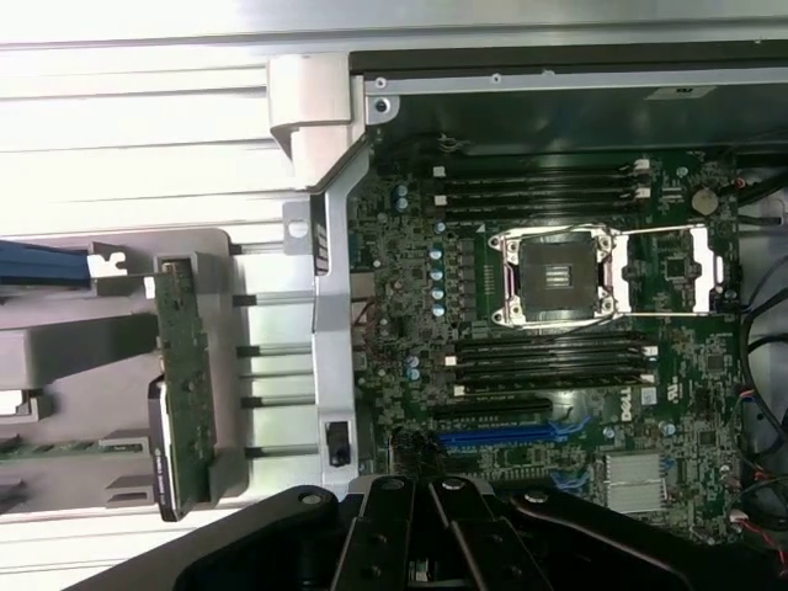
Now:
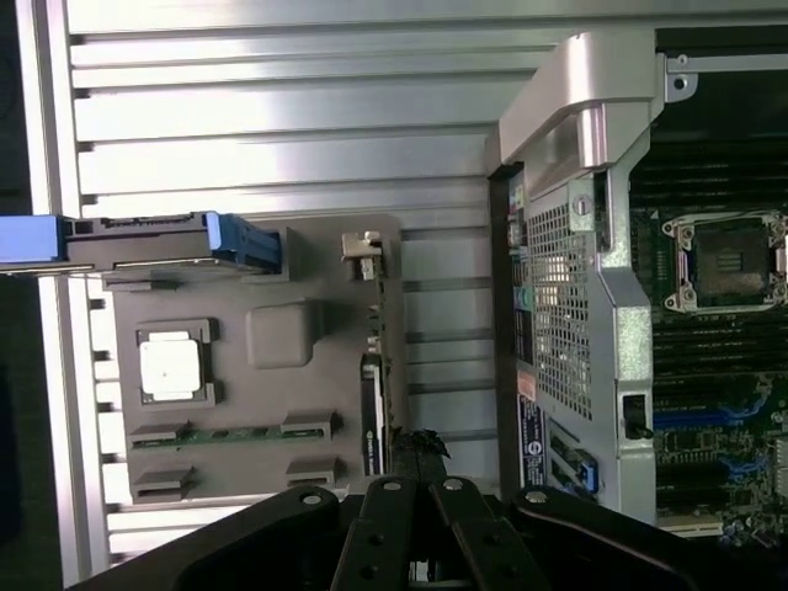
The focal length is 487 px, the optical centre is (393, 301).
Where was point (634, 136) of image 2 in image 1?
[335, 159]
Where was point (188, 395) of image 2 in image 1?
[11, 410]
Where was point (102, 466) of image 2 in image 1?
out of view
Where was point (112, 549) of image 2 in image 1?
out of view
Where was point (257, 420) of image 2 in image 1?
[87, 433]
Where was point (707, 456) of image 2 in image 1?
[538, 471]
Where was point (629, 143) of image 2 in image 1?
[330, 166]
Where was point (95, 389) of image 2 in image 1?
out of view
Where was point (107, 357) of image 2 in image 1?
out of view
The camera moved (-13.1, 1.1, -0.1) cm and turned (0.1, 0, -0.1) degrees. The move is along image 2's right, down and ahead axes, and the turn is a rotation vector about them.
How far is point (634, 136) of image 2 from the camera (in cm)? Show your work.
Match in image 1: (335, 159)
Lens distortion: small
With the camera's turn undone = (335, 159) rotated by (-0.1, 0, 0.1) degrees = (335, 160)
Shift in x = 335 − 634 = -299 px
Pixels from centre = 335 − 393 = -58 px
Depth = (focal length × move right − pixels from centre × move ahead) ÷ shift = (487 × (-13.1) − (-58) × (-0.1)) ÷ (-299) = (-6379.7 − 5.8) ÷ (-299) = -6385.5 ÷ (-299) = 21.4 cm
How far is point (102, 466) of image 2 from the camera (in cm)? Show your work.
Match in image 1: out of view, so can't triangulate
Estimated depth ≈ 37.3 cm
